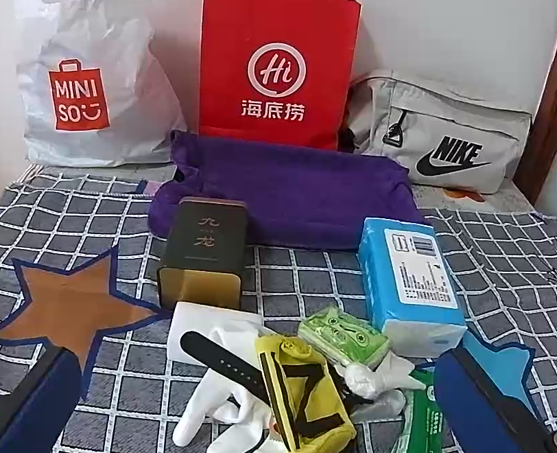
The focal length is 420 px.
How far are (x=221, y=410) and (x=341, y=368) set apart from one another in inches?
4.20

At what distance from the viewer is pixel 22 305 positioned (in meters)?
0.373

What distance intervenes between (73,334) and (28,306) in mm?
67

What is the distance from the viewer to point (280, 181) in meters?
0.631

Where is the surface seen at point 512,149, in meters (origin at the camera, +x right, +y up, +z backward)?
(0.427, 0.139, -0.677)

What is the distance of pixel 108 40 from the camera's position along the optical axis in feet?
1.542

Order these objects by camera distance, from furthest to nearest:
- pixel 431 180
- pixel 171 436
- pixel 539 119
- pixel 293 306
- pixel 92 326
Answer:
pixel 539 119
pixel 431 180
pixel 293 306
pixel 92 326
pixel 171 436

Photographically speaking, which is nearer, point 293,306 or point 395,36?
point 293,306

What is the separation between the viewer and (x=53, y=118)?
20.90 inches

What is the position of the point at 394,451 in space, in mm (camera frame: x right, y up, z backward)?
(99, -189, -310)

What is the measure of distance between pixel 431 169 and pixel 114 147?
0.506m

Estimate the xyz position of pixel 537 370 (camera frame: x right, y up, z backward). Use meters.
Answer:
(0.291, -0.159, -0.387)

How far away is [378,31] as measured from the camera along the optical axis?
2.251 feet

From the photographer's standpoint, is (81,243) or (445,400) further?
(81,243)

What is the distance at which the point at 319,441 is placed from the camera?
27.8cm

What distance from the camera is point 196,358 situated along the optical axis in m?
0.322

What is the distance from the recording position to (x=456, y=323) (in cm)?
37.2

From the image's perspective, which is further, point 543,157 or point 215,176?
point 543,157

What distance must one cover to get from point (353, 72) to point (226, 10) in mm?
281

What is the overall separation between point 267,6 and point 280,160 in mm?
239

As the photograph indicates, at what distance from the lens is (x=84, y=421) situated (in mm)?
292

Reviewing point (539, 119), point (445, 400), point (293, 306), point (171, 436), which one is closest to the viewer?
point (445, 400)

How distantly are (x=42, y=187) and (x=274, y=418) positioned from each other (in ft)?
1.522
